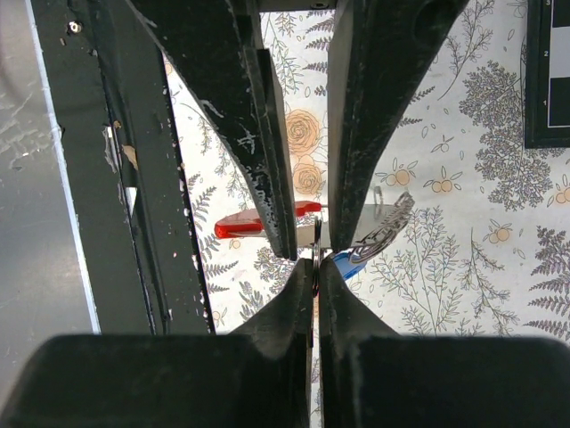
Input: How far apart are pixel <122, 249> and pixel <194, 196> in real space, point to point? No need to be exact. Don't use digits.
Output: Ninety-three millimetres
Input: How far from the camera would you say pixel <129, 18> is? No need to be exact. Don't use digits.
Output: Three hundred seventy-two millimetres
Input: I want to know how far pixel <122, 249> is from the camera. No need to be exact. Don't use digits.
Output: Three hundred ninety-one millimetres
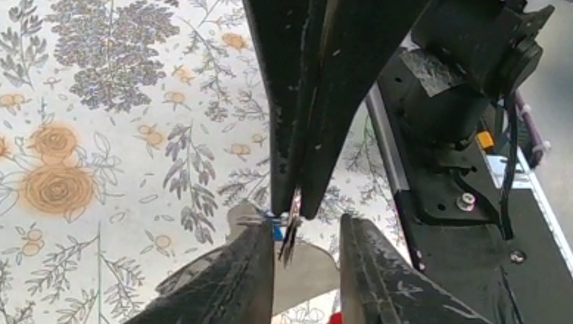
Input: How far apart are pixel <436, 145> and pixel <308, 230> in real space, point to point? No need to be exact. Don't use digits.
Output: One hundred thirty-eight millimetres
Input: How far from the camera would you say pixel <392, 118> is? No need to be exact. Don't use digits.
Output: Five hundred nineteen millimetres
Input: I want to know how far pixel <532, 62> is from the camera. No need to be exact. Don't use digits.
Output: Four hundred fourteen millimetres
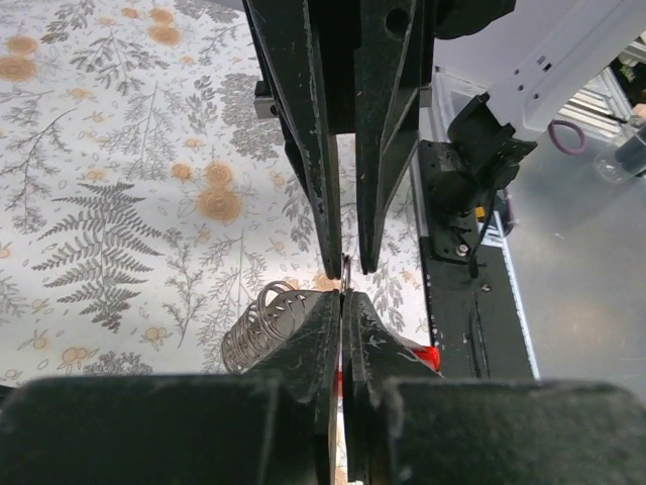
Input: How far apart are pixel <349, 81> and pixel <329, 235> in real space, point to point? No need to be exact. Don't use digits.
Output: Sixty-five millimetres
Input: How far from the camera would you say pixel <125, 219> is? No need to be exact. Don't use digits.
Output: Four hundred twenty-seven millimetres
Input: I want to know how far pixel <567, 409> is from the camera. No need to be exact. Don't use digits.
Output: Thirty millimetres
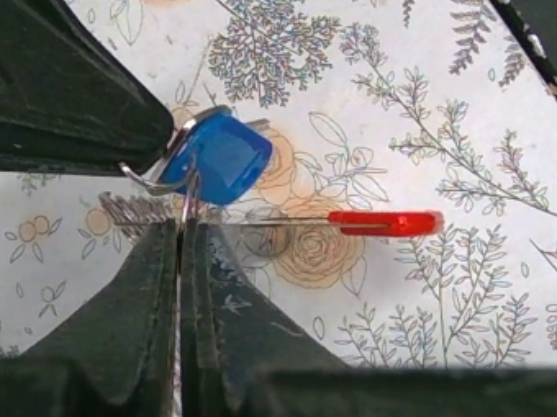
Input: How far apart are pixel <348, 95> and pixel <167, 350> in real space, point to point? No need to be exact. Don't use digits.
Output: Two hundred thirty-five millimetres
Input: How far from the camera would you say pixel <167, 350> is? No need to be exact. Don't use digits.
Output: Eighty-four millimetres
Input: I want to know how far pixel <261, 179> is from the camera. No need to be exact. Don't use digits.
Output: Three hundred nine millimetres
